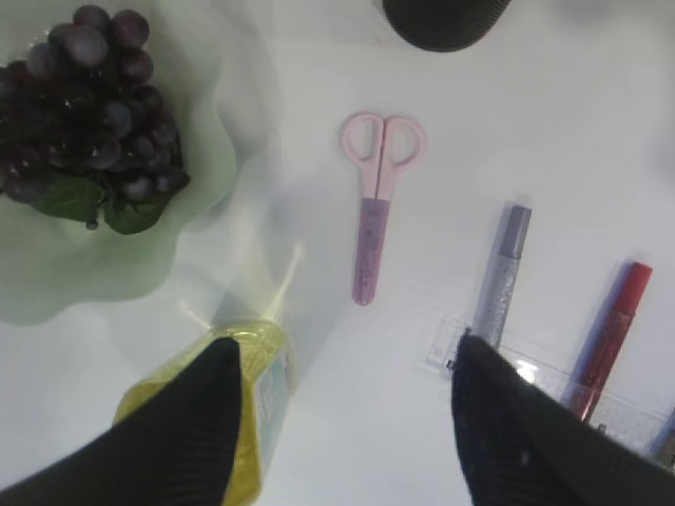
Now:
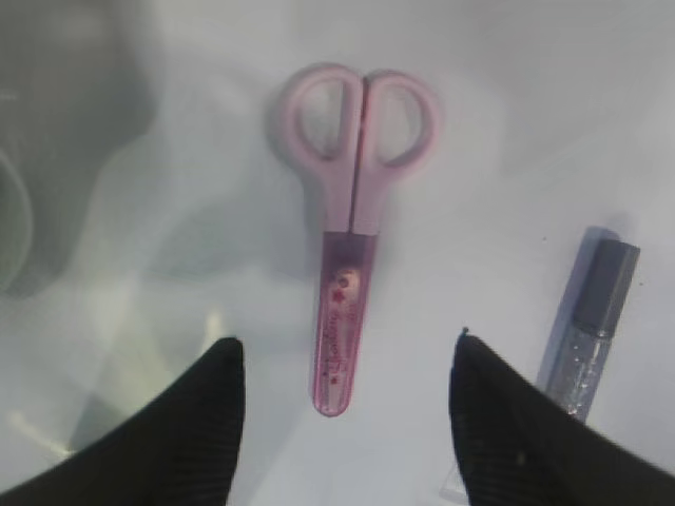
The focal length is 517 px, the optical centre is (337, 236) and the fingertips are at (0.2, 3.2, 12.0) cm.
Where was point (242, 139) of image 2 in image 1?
[319, 148]
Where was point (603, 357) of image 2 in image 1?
[517, 269]
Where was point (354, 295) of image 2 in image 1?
[377, 233]
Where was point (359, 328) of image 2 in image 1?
[380, 252]
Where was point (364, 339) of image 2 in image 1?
[383, 259]
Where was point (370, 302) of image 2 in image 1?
[386, 236]
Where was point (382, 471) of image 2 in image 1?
[392, 342]
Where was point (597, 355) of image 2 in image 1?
[513, 268]
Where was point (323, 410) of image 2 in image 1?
[358, 302]
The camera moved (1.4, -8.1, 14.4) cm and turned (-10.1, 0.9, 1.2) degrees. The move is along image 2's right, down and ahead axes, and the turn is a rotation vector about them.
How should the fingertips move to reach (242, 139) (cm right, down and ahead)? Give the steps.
In image 1: (319, 148)
Lens distortion: small
Without the rotation = (319, 148) rotated by (10.1, -0.9, -1.2) degrees = (307, 51)
Disparity in y = 51 − 139 = -88 px
Pixels from centre = 51 − 236 = -185 px
Depth = (focal length × move down − pixels from centre × move ahead) / disparity = (517 × (-8.1) − (-185) × 14.4) / (-88) = (-4187.7 − (-2664)) / (-88) = -1523.7 / (-88) = 17.3 cm
Right of the camera = (x − centre x) × depth / focal length = (242 − 337) × 17.3 / 517 = -3.2 cm
Down from the camera = (y − centre y) × depth / focal length = (139 − 236) × 17.3 / 517 = -3.2 cm
Offset = (right, down, depth) − fingertips = (-3.2, -3.2, 17.3) − (0.2, 3.2, 12.0) = (-3.4, -6.4, 5.3) cm
Between the fingers? no
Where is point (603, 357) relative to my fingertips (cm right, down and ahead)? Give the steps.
In image 1: (517, 269)
Lens distortion: small
Without the rotation = (517, 269) rotated by (10.1, -0.9, -1.2) degrees = (508, 174)
Disparity in y = 174 − 357 = -183 px
Pixels from centre = 174 − 236 = -62 px
Depth = (focal length × move down − pixels from centre × move ahead) / disparity = (517 × (-8.1) − (-62) × 14.4) / (-183) = (-4187.7 − (-892.8)) / (-183) = -3294.9 / (-183) = 18.0 cm
Right of the camera ≈ 9.1 cm
Down from the camera ≈ 4.2 cm
Offset = (right, down, depth) − fingertips = (9.1, 4.2, 18.0) − (0.2, 3.2, 12.0) = (8.9, 1.0, 6.0) cm
Between the fingers? no
